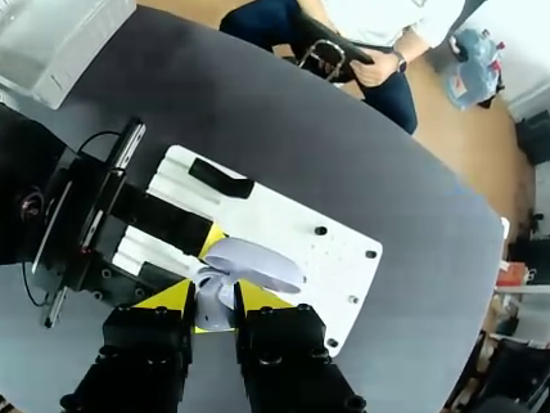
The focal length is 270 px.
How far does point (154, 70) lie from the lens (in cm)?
30.1

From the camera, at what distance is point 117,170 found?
121mm

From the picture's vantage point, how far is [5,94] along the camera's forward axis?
0.745 ft

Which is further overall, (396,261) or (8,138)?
(396,261)

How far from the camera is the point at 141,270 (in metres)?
0.244

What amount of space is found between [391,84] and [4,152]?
0.884 meters

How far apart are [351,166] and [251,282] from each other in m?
0.273

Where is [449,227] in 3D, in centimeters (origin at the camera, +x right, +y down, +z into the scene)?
(30.1, 4.0, 39.6)

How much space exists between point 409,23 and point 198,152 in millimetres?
647

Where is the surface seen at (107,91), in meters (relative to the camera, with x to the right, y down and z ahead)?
(-0.212, -0.148, 0.280)

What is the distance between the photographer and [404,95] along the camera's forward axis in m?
0.739

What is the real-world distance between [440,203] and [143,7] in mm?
576

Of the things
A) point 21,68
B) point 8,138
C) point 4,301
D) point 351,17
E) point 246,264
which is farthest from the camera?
point 351,17

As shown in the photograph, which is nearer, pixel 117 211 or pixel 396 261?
pixel 117 211

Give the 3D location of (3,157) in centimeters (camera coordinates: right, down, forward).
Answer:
(-9.2, -1.5, 5.7)

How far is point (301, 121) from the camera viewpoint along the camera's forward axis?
343 millimetres

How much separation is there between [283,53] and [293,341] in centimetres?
138.7

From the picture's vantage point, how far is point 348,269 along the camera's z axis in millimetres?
329

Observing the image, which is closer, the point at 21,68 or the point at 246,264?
the point at 246,264

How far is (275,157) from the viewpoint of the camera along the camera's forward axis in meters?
0.327

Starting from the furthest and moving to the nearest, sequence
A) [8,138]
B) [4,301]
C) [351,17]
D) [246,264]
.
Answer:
1. [351,17]
2. [4,301]
3. [246,264]
4. [8,138]

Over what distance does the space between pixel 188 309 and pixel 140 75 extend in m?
0.324

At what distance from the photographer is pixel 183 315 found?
84mm
